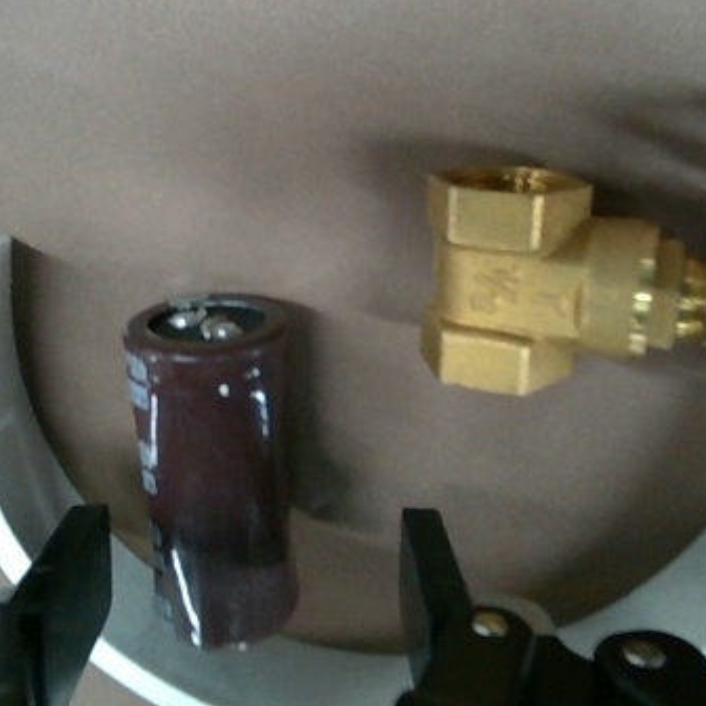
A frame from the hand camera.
Input: which is nearer, the white curved bracket or the brass valve
Output: brass valve
Input: What does the dark cylindrical capacitor measure lengthwise? (in meters) Digits only.
Output: 0.07
Input: Exceeds 0.01 m in width: the dark cylindrical capacitor? (yes/no)
Output: Yes
Input: How far does the dark cylindrical capacitor lie from the point of view of this shot? (in meters) Digits only.
Output: 0.14
